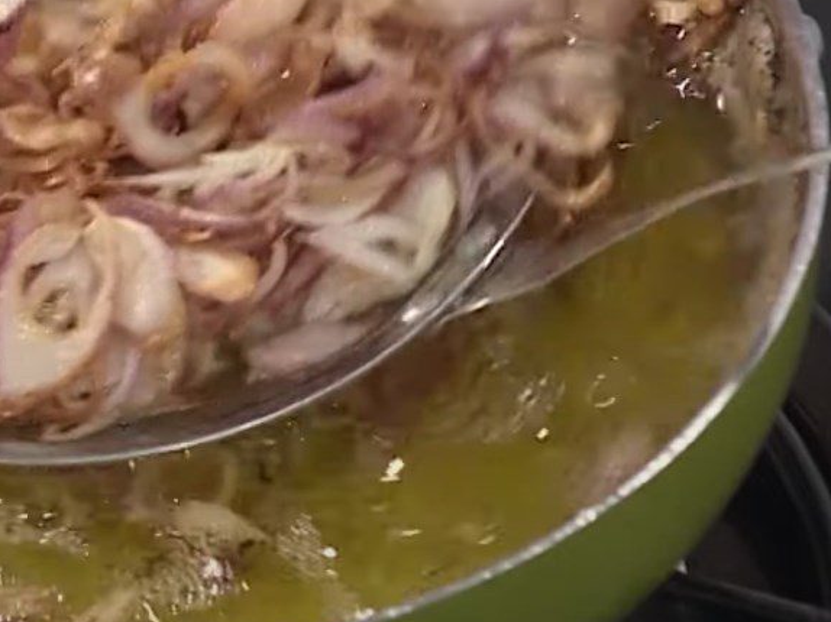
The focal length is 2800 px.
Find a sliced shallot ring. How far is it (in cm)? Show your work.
Location: (23, 327)
Opposite edges: (22, 395), (77, 227)
Size in the image = √((77 - 22)² + (395 - 227)²) = 177 px
Physical size ≈ 2.8 cm
Depth = focal length · physical size / size in the image = 2800 · 2.8 / 177 = 44.3 cm
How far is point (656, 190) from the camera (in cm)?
47.7
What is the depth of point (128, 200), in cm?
45.4
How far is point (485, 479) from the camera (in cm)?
43.9
